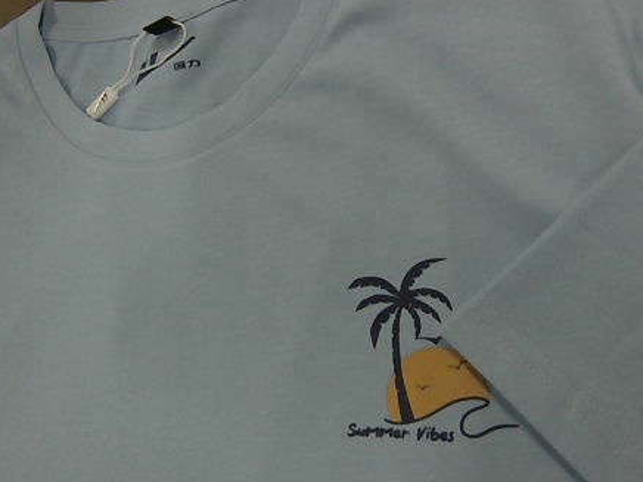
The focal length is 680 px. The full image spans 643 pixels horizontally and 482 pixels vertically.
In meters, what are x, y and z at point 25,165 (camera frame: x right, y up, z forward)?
(-0.158, 0.040, 0.355)

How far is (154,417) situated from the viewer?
0.966ft

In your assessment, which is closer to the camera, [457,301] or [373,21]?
[457,301]

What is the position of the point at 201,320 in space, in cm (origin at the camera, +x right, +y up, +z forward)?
(-5.3, -3.5, 29.9)

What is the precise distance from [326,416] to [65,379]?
0.130 metres

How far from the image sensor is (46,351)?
1.054 ft

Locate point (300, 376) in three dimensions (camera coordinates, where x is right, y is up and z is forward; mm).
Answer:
(-9, -55, 278)

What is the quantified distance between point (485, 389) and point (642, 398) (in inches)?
1.99

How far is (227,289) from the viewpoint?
298 millimetres

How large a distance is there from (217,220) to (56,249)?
3.57 inches

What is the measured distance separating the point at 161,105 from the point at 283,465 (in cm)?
18.2

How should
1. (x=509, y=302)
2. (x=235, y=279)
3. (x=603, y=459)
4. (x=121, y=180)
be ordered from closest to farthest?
1. (x=603, y=459)
2. (x=509, y=302)
3. (x=235, y=279)
4. (x=121, y=180)

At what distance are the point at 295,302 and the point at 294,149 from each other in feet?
0.227

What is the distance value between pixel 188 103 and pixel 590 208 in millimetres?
187

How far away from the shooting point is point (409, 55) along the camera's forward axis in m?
0.297

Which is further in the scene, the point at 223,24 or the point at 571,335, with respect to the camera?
the point at 223,24

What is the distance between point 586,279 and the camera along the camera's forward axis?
0.826ft

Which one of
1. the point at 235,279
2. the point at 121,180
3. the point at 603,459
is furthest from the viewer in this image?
the point at 121,180

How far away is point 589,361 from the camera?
0.244 meters

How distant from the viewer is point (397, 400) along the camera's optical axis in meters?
0.263

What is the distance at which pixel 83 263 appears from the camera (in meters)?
0.327

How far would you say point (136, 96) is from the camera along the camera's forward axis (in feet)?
1.120

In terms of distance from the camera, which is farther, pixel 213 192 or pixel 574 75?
pixel 213 192
